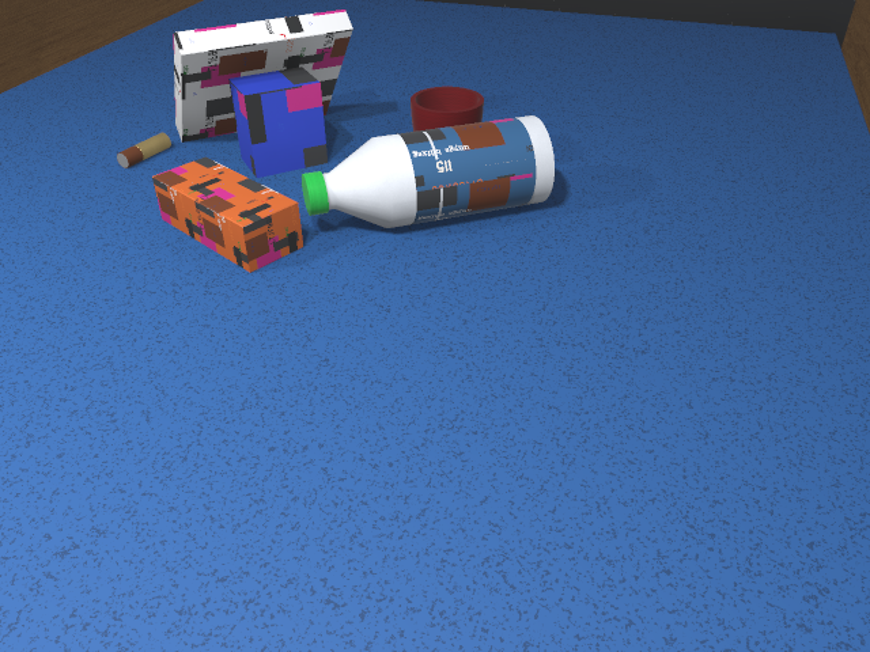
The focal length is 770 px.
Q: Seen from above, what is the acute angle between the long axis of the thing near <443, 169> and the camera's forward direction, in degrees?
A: 71
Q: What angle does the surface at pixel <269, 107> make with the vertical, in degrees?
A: 0
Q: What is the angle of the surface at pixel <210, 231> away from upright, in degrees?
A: 0
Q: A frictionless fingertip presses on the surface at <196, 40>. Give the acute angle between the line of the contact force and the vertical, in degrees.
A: 40
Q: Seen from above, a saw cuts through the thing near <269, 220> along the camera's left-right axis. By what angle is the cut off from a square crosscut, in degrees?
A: 47
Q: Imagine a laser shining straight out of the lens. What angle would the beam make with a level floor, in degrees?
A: 37
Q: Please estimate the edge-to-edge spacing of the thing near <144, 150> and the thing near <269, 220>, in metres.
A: 0.10
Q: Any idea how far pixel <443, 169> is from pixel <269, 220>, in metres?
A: 0.13
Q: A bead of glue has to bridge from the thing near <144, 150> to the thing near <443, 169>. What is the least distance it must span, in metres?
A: 0.19
